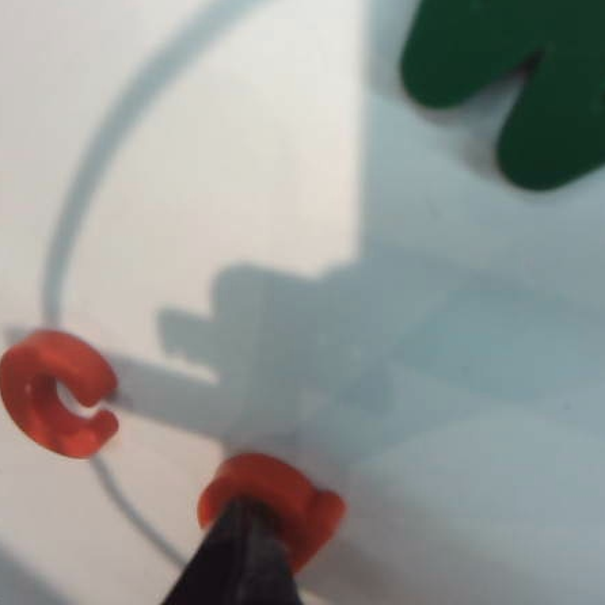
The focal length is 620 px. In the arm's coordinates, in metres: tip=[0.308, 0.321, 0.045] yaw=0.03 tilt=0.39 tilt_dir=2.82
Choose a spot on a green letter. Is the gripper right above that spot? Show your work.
Green letter: pixel (554, 57)
Where the gripper would land: (267, 484)
Gap right in the picture ≈ 0.034 m
Gap up in the picture ≈ 0.068 m
Picture right, in the arm's axes = (cos(yaw), sin(yaw)) = (cos(0.03), sin(0.03)) = (1.000, 0.030)
Picture up, in the arm's axes = (-sin(yaw), cos(yaw)) = (-0.030, 1.000)
Move = gap right × picture right + gap up × picture up = 0.034 × (1.000, 0.030) + 0.068 × (-0.030, 1.000) = (0.032, 0.069) m
Goal = tip + move = (0.308, 0.321) + (0.032, 0.069) = (0.340, 0.390) m
Distance to move = √(0.032² + 0.069²) = 0.076 m
Lined up (within 0.02 m)? 0.076 ≥ 0.02, so no
